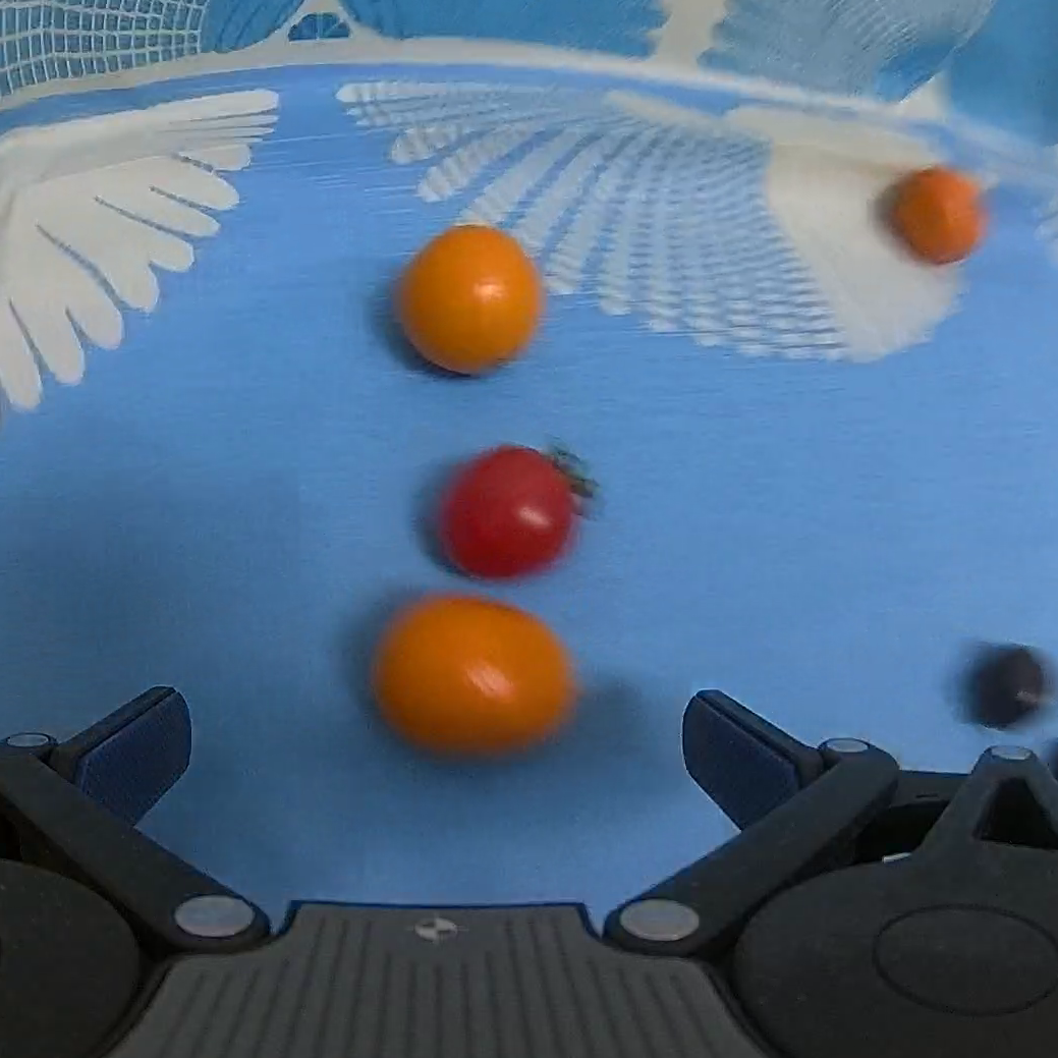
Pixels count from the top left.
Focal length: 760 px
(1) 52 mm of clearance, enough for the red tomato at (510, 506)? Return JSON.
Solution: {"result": true}
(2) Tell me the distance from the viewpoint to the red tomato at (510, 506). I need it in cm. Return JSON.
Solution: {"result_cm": 16.5}
